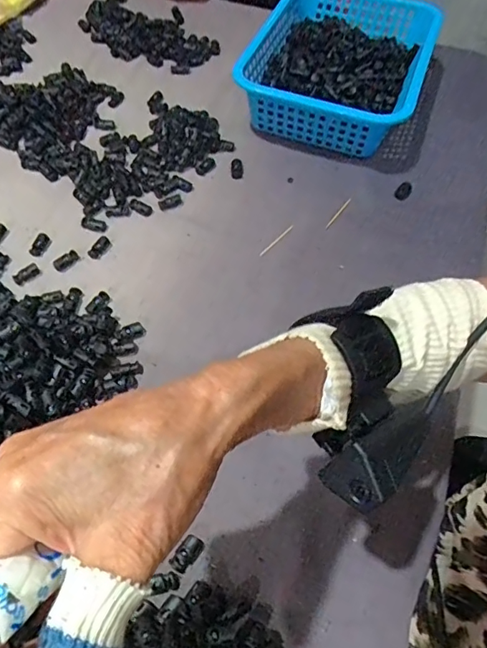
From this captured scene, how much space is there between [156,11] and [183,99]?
0.220 metres

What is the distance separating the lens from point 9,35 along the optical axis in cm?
74.3

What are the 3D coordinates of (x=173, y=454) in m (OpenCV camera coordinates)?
(-0.024, 0.044, 0.162)

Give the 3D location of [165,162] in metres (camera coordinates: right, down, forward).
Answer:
(-0.098, -0.202, 0.608)

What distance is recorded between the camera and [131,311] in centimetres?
49.3

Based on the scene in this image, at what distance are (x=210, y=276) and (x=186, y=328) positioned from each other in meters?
0.069

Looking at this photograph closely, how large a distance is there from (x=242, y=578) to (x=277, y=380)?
0.779ft

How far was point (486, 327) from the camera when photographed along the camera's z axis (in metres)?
0.287

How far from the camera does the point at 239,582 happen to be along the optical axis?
36.4 cm

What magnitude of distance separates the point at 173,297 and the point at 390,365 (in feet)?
0.977

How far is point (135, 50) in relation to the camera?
2.423 ft

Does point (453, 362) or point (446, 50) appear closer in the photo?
point (453, 362)

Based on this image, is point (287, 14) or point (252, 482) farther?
point (287, 14)

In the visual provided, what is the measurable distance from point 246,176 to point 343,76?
18.9 centimetres

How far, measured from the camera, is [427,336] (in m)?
0.271

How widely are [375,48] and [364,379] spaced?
2.105ft

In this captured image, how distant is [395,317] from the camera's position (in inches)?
10.60

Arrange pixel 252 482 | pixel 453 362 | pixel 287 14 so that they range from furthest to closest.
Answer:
pixel 287 14 → pixel 252 482 → pixel 453 362

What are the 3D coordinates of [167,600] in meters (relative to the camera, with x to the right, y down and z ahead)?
(-0.056, 0.203, 0.349)

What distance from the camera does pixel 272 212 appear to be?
578 mm

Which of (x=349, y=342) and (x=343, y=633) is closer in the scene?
(x=349, y=342)

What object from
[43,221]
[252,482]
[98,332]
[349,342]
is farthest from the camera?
[43,221]

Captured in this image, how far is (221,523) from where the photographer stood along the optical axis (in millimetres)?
386
